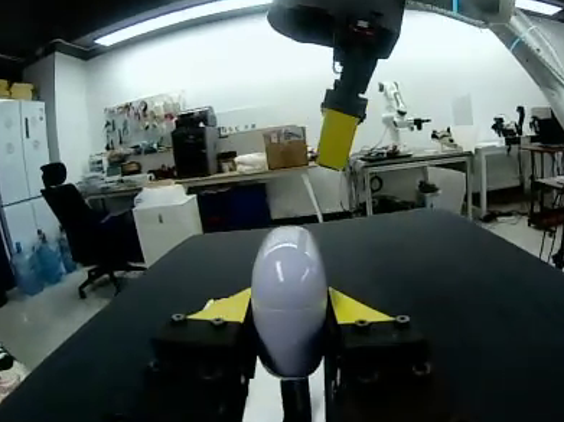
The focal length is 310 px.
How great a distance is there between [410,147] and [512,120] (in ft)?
4.91

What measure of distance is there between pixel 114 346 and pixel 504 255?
586mm

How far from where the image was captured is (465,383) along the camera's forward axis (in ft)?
0.65

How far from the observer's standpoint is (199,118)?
271.9 cm

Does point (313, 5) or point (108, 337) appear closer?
point (313, 5)

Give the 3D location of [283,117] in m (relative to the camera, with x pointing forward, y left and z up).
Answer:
(3.046, -0.011, 0.966)

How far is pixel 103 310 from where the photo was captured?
41.2 centimetres

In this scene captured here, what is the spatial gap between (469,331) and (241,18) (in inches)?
139.79

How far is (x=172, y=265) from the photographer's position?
590mm

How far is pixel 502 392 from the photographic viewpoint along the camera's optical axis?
17.1 centimetres

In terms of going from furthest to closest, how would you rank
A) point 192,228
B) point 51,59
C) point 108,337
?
point 51,59 > point 192,228 > point 108,337

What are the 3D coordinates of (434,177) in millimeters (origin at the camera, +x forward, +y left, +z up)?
(2915, -1610, 321)

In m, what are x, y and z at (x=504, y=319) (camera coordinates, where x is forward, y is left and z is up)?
(0.263, -0.247, -0.132)

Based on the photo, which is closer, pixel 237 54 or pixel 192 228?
pixel 192 228

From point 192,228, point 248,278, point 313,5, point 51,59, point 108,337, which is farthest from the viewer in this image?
point 51,59

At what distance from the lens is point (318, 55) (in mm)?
2896

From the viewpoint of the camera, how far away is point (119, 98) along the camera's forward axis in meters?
3.20

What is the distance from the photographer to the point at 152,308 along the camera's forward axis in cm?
41.8

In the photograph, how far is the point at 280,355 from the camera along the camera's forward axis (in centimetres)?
9.1

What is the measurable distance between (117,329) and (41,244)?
2.83 metres

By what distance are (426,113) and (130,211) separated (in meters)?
3.01

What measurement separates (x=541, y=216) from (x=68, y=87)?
5372 millimetres

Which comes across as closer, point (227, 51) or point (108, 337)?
point (108, 337)
